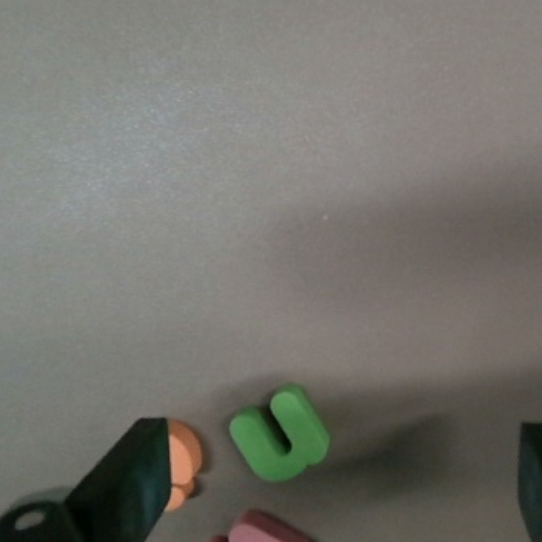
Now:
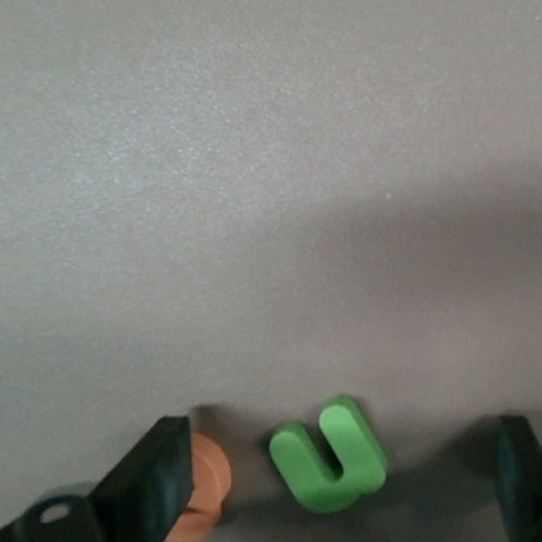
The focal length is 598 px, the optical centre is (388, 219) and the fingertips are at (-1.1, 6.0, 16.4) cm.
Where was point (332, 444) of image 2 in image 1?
[282, 424]
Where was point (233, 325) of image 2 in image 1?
[198, 327]
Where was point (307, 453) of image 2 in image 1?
[261, 432]
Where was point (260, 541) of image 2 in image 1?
[225, 506]
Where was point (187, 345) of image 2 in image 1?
[159, 345]
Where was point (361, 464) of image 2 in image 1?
[306, 440]
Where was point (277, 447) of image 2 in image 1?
[236, 428]
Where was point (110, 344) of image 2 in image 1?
[92, 345]
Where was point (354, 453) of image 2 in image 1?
[301, 432]
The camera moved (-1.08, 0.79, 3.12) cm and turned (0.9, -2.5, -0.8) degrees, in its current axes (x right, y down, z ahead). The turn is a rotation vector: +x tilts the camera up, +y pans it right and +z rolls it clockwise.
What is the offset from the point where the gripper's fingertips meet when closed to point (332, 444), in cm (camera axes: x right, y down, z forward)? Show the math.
Match in image 1: (282, 424)
Lens distortion: small
Without the rotation = (282, 424) rotated by (-0.9, 2.5, 0.8) degrees = (305, 432)
Disparity in x = 305 - 332 = -27 px
Pixels from centre = 305 - 388 = -83 px
Depth = (focal length * move right - pixels from centre * move ahead) / disparity = (598 * (-1.08) - (-83) * 3.12) / (-27) = (-645.84 - (-258.96)) / (-27) = -386.88 / (-27) = 14.3 cm
Right of the camera = (x - centre x) * depth / focal length = (332 - 388) * 14.3 / 598 = -1.3 cm
Down from the camera = (y - centre y) * depth / focal length = (444 - 219) * 14.3 / 598 = 5.4 cm
Offset = (right, down, depth) - fingertips = (-1.3, 5.4, 14.3) - (-1.1, 6.0, 16.4) = (-0.2, -0.6, -2.1) cm
Between the fingers? yes
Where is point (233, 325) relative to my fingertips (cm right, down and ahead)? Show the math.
Match in image 1: (198, 327)
Lens distortion: small
Without the rotation = (198, 327) rotated by (-0.9, 2.5, 0.8) degrees = (224, 333)
Disparity in x = 224 - 233 = -9 px, too small to triangulate
Depth ≈ 15.3 cm
Right of the camera = (x - centre x) * depth / focal length = (233 - 388) * 15.3 / 598 = -4.0 cm
Down from the camera = (y - centre y) * depth / focal length = (325 - 219) * 15.3 / 598 = 2.7 cm
Offset = (right, down, depth) - fingertips = (-4.0, 2.7, 15.3) - (-1.1, 6.0, 16.4) = (-2.9, -3.3, -1.1) cm
Between the fingers? no
